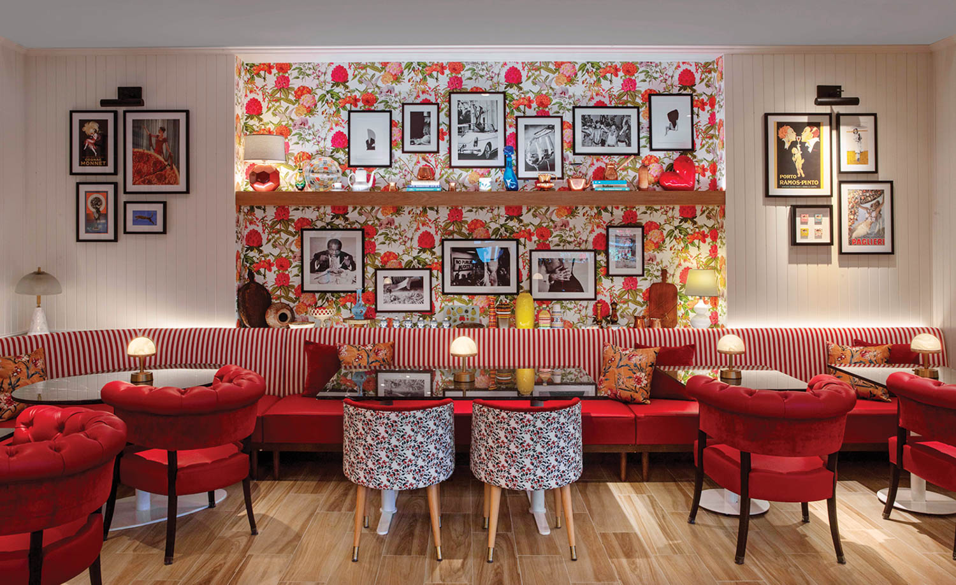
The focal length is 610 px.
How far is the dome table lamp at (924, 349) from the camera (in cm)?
420.7
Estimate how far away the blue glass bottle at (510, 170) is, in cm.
548.0
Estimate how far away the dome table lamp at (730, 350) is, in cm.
414.8
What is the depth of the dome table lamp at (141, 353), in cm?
383.4
